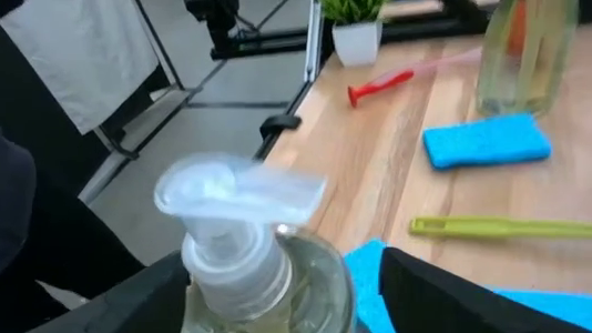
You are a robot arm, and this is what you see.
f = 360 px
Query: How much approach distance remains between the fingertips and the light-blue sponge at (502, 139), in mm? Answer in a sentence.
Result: Along where the gripper points, the separation between its tips and the light-blue sponge at (502, 139) is 269 mm.
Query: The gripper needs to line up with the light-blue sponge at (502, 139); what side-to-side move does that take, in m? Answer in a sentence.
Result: With respect to the gripper tips, the lateral displacement of the light-blue sponge at (502, 139) is 0.252 m to the right.
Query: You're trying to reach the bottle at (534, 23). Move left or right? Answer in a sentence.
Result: Relative to the gripper, the bottle at (534, 23) is on the right.
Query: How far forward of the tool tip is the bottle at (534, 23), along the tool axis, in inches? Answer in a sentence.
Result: Looking down the gripper's axis, the fingertips are behind the bottle at (534, 23) by 11.1 in.
